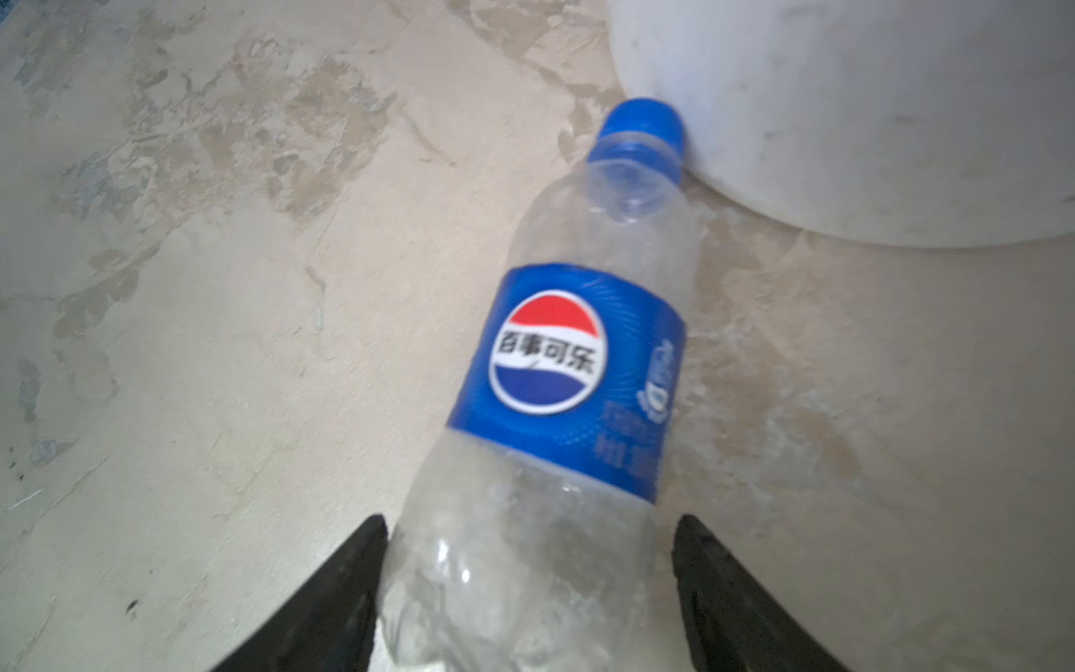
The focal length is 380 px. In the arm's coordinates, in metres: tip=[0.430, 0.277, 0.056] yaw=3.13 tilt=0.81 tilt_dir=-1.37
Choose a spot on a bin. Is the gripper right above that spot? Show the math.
Bin: at (872, 116)
Where the gripper would land: (550, 526)
Gap right in the picture: about 0.085 m
Gap up in the picture: about 0.089 m
Picture right, in the arm's axes = (cos(yaw), sin(yaw)) = (cos(3.13), sin(3.13)) = (-1.000, 0.012)
Picture up, in the arm's axes = (-sin(yaw), cos(yaw)) = (-0.012, -1.000)
Move = gap right * picture right + gap up * picture up = 0.085 * (-1.000, 0.012) + 0.089 * (-0.012, -1.000) = (-0.086, -0.088) m
New position = tip + move = (0.430, 0.277) + (-0.086, -0.088) = (0.344, 0.189) m
Length of the move = sqrt((-0.086)^2 + (-0.088)^2) = 0.123 m
Lined up (within 0.02 m)? 0.123 >= 0.02, so no
